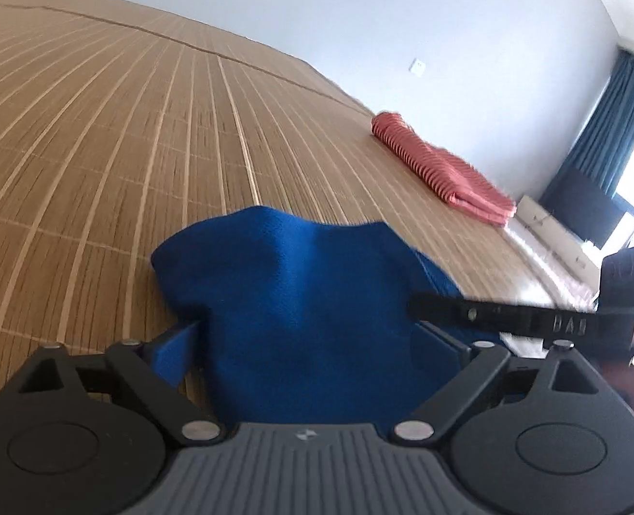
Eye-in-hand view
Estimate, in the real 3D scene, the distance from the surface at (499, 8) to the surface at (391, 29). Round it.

~0.9 meters.

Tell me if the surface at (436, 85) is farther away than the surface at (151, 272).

Yes.

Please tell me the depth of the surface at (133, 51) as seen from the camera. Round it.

~0.5 meters.

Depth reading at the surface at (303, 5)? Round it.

~1.4 meters.

